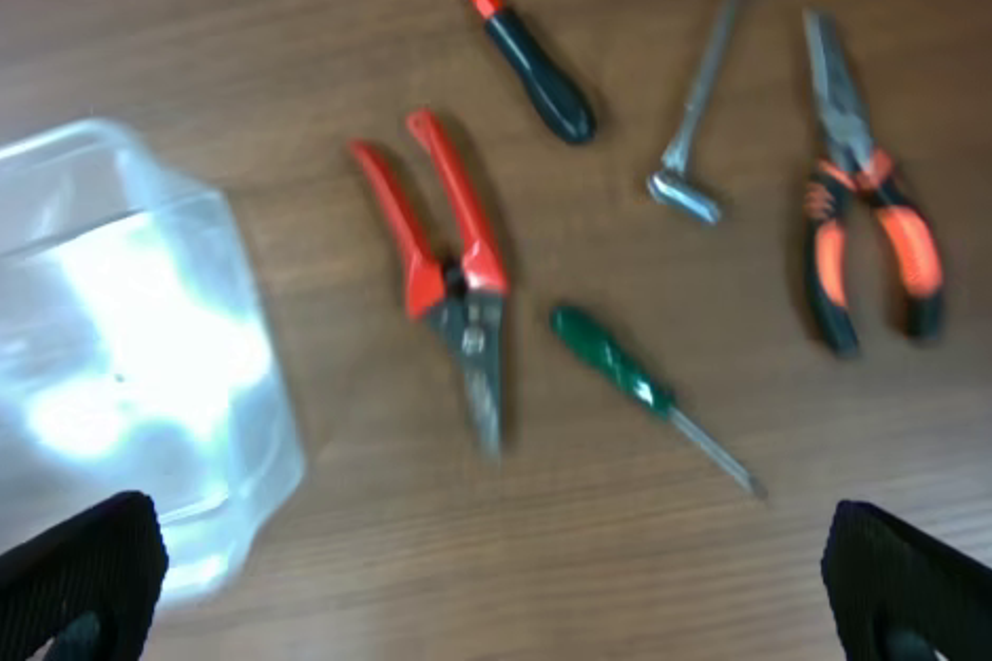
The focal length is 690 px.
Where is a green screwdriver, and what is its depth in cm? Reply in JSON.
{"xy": [589, 341], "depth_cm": 32.4}
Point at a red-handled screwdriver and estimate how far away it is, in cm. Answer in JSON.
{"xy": [556, 98], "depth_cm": 32.6}
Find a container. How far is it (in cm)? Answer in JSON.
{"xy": [55, 376], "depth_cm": 36.2}
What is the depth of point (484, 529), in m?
0.342
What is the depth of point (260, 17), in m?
0.358
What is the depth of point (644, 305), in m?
0.338
